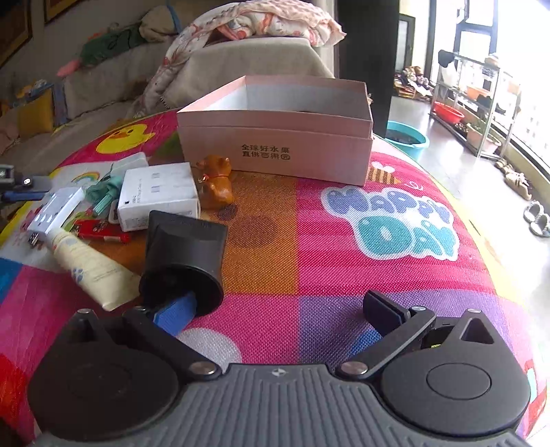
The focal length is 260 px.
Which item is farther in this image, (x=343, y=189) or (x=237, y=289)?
(x=343, y=189)

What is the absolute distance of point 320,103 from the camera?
36.9cm

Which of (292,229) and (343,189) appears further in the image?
(343,189)

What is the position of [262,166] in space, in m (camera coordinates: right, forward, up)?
(-0.016, 0.257, 0.067)

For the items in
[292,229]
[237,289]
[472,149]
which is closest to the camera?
[237,289]

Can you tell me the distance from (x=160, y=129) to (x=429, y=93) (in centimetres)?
330.6

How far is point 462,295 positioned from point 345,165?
6.14 inches

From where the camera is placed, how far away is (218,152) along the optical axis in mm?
258

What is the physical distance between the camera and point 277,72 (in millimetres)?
435

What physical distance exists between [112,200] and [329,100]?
33.5cm

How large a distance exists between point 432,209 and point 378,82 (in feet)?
3.008

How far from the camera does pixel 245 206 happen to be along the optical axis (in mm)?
226

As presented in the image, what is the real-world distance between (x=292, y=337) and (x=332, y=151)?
0.166 metres

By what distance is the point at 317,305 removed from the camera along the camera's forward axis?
15.3cm

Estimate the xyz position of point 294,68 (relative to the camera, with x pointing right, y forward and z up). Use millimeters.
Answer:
(30, 425, 318)

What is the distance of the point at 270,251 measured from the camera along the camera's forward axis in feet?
0.613

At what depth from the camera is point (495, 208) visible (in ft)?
3.593

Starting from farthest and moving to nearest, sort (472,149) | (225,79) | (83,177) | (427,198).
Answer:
(472,149)
(225,79)
(83,177)
(427,198)

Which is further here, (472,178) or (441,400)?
(472,178)

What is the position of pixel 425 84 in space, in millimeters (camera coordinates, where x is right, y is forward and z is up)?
(1876, 2481, 1885)

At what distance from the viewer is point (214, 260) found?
12.8 cm

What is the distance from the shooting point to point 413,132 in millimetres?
1338

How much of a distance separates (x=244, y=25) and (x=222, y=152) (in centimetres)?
38.5
